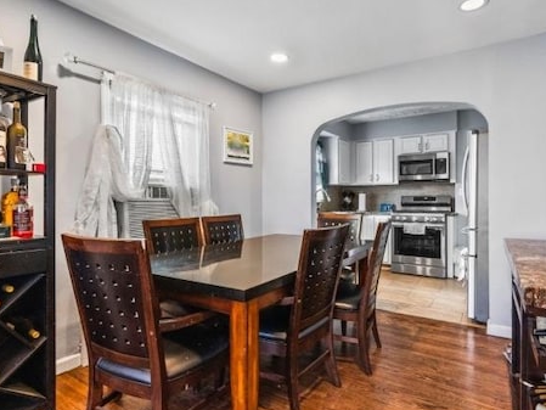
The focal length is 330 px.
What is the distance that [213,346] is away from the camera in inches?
60.4

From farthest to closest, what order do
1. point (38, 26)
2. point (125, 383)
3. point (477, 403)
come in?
point (38, 26), point (477, 403), point (125, 383)

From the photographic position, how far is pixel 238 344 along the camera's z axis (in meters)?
1.37

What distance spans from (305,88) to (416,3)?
185 centimetres

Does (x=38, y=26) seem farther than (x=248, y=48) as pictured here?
No

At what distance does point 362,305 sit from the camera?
212 cm

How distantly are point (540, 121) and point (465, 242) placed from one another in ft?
8.68

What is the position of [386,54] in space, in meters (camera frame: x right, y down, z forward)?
(1.07, -1.42, 2.97)

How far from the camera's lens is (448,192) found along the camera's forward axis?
5098 millimetres

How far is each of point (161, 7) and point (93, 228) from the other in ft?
5.38

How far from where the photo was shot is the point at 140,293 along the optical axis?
1268 mm

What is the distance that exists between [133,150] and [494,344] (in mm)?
3308

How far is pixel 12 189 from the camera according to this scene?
2.04 m

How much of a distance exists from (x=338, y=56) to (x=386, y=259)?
11.3 feet

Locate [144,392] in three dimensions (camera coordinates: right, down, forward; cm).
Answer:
(-49, 73, 137)

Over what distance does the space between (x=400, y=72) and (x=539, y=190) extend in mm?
1672

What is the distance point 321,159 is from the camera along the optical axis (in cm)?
564

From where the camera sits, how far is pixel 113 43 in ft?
8.94

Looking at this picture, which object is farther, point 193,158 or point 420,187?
point 420,187

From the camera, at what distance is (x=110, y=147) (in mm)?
2599

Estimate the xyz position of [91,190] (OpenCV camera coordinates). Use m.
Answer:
(-1.28, -0.11, 2.51)

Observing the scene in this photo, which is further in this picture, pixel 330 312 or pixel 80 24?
pixel 80 24

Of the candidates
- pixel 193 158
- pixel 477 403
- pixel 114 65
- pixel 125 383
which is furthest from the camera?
pixel 193 158
